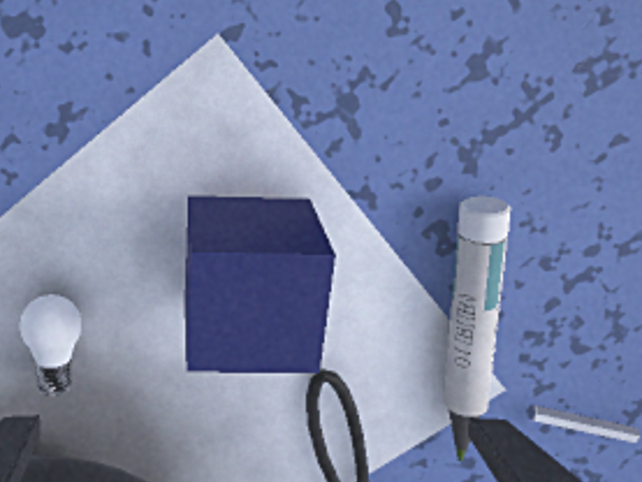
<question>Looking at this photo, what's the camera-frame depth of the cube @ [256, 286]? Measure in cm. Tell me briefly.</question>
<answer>About 23.1 centimeters from the camera.</answer>
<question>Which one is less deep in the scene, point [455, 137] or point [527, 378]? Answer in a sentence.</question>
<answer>The closer one is point [455, 137].</answer>
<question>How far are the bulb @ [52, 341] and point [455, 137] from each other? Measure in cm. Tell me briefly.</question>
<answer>Estimated: 16.9 centimeters.</answer>
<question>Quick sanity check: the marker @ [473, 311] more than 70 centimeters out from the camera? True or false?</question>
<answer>false</answer>
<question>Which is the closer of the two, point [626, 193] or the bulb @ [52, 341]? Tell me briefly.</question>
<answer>Should be the bulb @ [52, 341].</answer>
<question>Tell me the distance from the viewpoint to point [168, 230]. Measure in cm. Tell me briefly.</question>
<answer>Somewhere near 26.6 centimeters.</answer>
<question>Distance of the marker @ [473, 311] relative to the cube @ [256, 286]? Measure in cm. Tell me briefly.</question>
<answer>Just about 9.9 centimeters.</answer>
